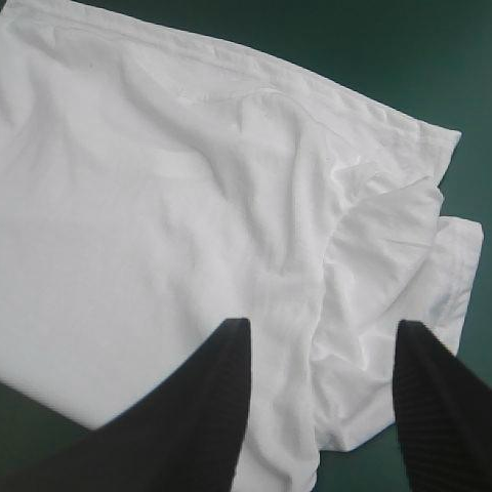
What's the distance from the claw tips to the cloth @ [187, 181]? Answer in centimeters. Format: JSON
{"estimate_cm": 30}

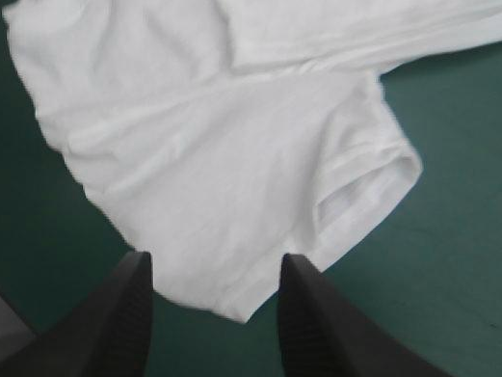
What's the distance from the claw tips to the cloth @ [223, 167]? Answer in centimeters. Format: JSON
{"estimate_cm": 18}

